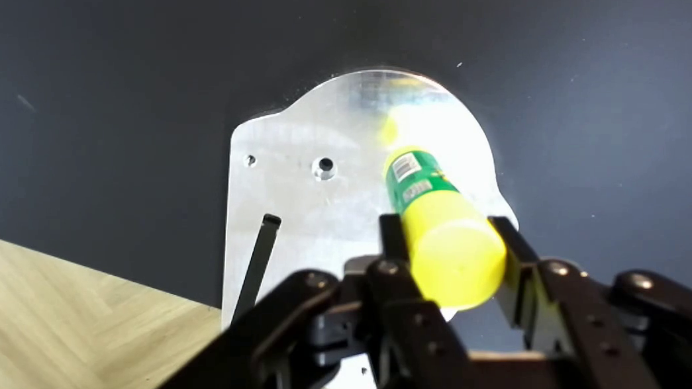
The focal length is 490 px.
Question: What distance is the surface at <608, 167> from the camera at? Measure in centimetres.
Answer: About 30.9 centimetres.

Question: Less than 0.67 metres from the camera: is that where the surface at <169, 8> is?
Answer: Yes.

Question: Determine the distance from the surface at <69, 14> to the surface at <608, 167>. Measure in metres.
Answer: About 0.352 metres.

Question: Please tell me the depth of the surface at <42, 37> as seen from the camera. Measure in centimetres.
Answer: About 31.0 centimetres.

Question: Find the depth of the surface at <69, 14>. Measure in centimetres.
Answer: About 30.4 centimetres.

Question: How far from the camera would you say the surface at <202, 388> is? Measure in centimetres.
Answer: About 8.6 centimetres.

